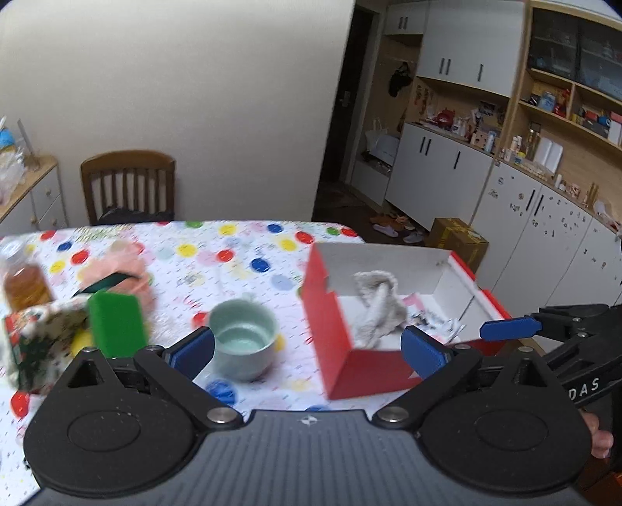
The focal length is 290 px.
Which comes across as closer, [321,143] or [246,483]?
[246,483]

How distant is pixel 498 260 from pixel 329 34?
5.749ft

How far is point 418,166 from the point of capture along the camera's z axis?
7.615 feet

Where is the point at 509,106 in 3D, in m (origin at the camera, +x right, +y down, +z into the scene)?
(1.404, -1.068, 1.456)

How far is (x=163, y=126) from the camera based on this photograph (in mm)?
1026

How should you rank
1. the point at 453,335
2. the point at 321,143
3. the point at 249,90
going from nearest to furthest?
the point at 453,335, the point at 249,90, the point at 321,143

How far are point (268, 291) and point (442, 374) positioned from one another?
439mm

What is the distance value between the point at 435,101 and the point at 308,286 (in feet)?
8.960

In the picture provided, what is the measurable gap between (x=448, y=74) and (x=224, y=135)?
189.7 centimetres

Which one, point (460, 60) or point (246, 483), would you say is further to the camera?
point (460, 60)

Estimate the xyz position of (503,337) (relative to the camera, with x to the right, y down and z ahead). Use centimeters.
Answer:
(18.4, 7.4, 22.3)

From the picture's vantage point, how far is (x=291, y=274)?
55.0 cm

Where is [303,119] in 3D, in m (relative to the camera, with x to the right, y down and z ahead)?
(-0.022, -0.663, 1.269)

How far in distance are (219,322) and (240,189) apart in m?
1.097

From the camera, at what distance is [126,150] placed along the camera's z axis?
38.69 inches

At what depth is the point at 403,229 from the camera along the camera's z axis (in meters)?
2.597

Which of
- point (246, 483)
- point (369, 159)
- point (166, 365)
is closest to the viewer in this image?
point (246, 483)

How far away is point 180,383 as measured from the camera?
7.1 centimetres

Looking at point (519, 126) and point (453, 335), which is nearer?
point (453, 335)

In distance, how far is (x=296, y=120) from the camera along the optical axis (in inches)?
49.57

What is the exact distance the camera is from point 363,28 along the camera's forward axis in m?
2.390

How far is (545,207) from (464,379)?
1955 mm

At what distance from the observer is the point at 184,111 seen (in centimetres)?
103.1
